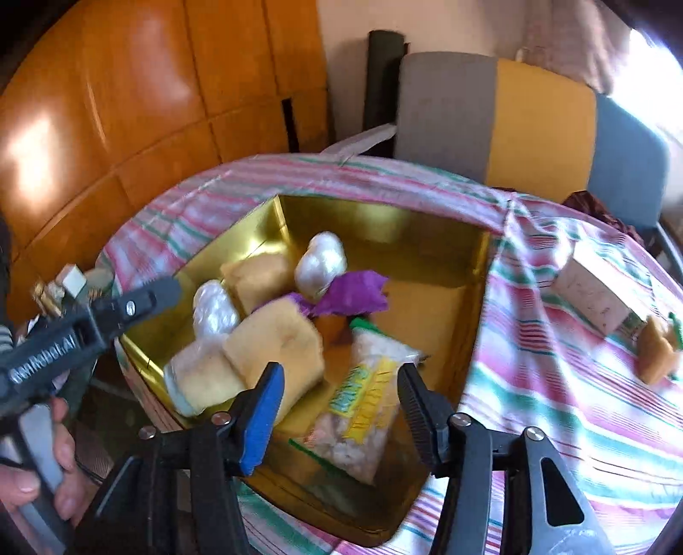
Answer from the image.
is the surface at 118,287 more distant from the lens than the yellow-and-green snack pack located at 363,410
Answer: yes
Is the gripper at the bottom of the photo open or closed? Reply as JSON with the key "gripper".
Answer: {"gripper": "open"}
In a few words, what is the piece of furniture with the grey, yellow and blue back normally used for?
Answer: Sitting on
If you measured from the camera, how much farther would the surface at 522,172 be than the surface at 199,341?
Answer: 46.9cm
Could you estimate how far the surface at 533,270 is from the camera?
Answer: 25.0cm
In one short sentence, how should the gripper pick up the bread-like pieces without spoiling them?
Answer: Grip them gently with light pressure so that they don't get squashed.
